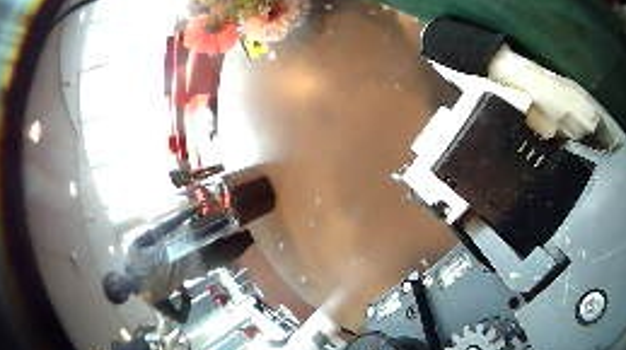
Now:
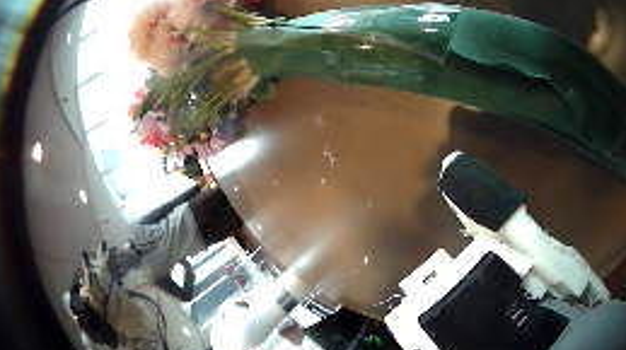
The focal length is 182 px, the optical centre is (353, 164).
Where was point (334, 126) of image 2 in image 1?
[436, 250]
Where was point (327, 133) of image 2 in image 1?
[428, 252]
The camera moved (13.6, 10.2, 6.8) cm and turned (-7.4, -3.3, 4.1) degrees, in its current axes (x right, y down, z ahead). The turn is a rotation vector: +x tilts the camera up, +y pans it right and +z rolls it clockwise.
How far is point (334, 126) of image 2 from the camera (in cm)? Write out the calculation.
Match in image 1: (436, 250)
Lens distortion: too large to triangulate
Depth ≈ 14.1 cm
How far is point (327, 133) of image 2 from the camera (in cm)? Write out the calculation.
Match in image 1: (428, 252)
Lens distortion: too large to triangulate
Depth ≈ 14.8 cm
